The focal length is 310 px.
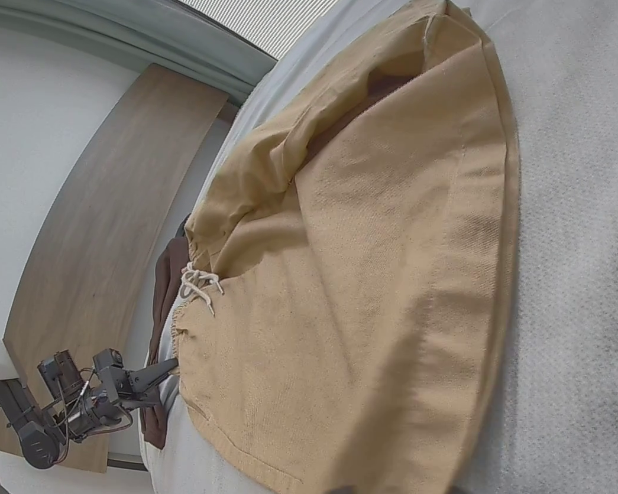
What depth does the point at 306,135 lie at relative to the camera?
19.5 centimetres

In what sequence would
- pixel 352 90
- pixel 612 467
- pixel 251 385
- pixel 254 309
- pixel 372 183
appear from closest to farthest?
pixel 612 467 < pixel 372 183 < pixel 352 90 < pixel 251 385 < pixel 254 309

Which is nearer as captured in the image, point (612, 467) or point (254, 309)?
point (612, 467)

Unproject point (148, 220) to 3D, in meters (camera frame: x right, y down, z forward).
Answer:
(-0.563, -0.111, 1.083)

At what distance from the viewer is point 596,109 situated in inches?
3.12

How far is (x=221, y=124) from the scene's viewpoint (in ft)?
4.533

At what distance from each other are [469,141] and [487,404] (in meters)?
0.107

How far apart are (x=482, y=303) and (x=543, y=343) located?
0.074ft

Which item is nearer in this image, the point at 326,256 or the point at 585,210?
the point at 585,210

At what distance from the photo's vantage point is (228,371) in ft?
0.849

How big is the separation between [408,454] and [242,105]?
156.5 centimetres

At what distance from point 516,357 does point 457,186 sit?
0.069m

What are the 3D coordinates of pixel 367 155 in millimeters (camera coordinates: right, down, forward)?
(26, -43, 143)

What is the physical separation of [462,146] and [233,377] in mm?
234

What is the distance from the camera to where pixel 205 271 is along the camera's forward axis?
397mm

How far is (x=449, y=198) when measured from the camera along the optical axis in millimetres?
112

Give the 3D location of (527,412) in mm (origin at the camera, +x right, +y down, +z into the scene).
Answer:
(60, 45, 63)

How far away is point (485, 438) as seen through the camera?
0.065m

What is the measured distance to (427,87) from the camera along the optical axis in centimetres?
12.8

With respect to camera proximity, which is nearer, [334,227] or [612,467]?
[612,467]

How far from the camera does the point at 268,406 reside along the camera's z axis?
7.30 inches

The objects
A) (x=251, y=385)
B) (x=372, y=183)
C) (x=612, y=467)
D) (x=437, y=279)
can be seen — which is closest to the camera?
(x=612, y=467)
